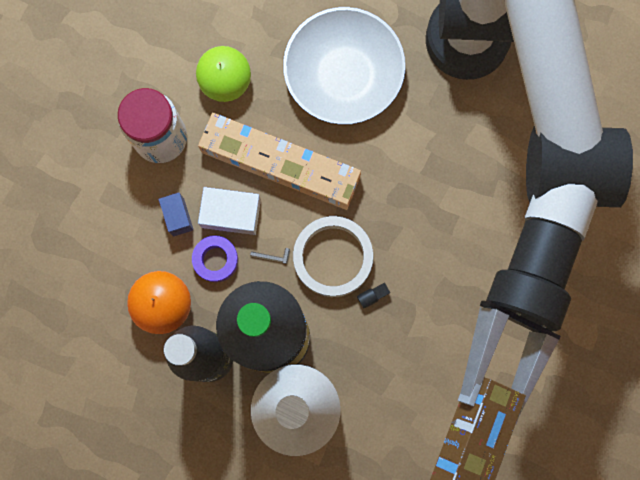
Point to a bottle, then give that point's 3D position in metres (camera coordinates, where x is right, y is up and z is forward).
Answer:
(262, 327), at (-0.052, -0.080, 0.869)

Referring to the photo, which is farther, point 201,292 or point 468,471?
point 201,292

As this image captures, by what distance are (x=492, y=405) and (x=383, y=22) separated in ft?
1.73

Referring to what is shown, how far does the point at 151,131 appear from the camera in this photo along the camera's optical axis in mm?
1109

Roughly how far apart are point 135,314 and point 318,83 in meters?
0.37

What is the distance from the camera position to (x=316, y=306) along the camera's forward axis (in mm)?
1183

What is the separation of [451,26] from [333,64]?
18.9 cm

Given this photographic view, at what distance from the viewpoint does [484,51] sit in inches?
47.02

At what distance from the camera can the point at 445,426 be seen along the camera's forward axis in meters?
1.16

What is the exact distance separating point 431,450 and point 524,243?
0.33m

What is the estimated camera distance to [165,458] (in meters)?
1.16

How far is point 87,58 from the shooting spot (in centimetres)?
123.8

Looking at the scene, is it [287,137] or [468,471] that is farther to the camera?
[287,137]

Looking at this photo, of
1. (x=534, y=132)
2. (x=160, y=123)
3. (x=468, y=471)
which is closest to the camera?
(x=468, y=471)

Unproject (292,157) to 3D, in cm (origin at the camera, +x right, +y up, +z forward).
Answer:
(-3.4, 10.2, 117.4)

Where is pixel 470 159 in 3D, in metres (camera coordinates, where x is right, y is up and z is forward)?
(0.191, 0.102, 1.209)

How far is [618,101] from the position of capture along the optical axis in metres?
1.22

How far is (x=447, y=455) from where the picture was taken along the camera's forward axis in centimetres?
92.3
